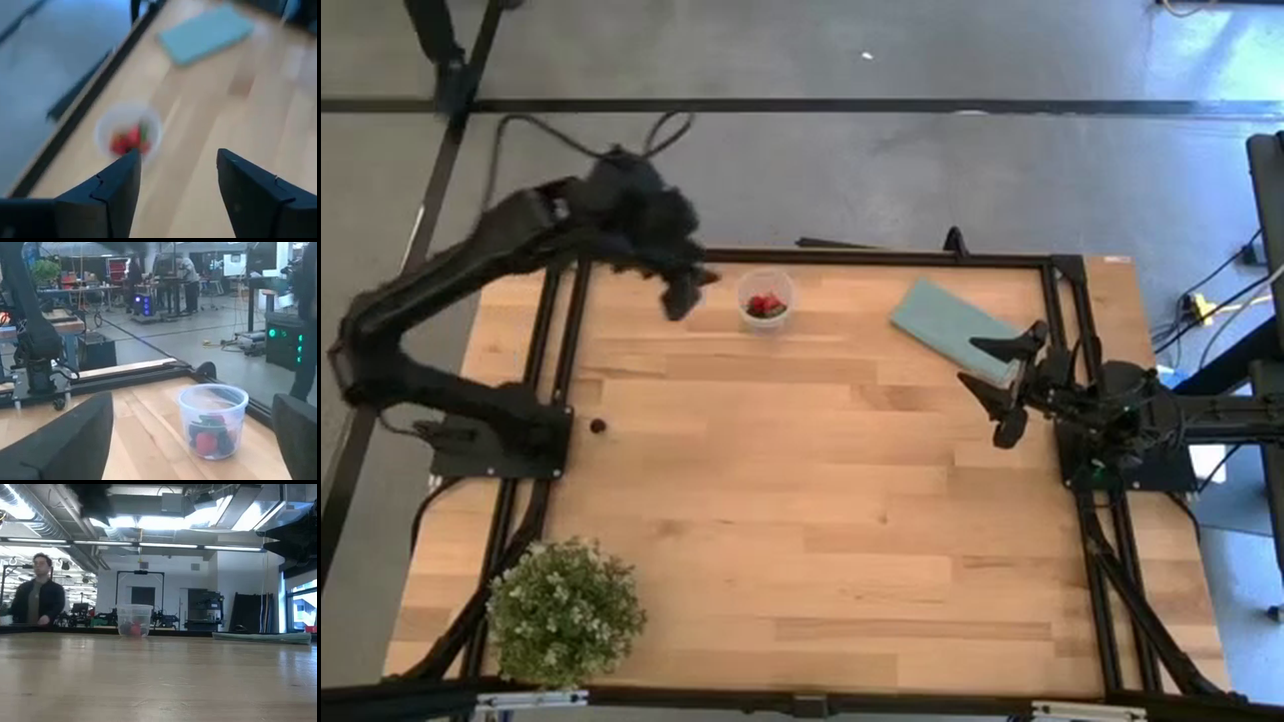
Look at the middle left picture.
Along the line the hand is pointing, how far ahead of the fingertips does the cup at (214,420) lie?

Approximately 0.268 m.

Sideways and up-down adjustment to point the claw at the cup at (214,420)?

Right by 0.059 m and down by 0.168 m.

